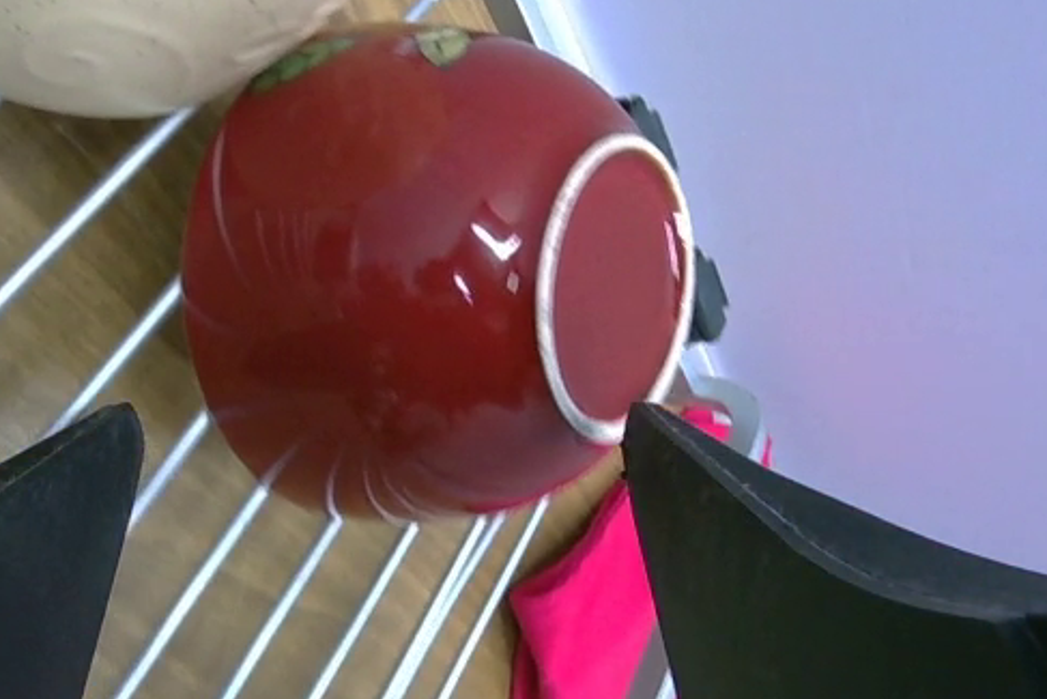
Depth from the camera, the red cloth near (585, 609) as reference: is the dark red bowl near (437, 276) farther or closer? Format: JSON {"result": "closer"}
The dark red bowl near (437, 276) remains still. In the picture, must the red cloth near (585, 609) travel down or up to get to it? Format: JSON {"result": "up"}
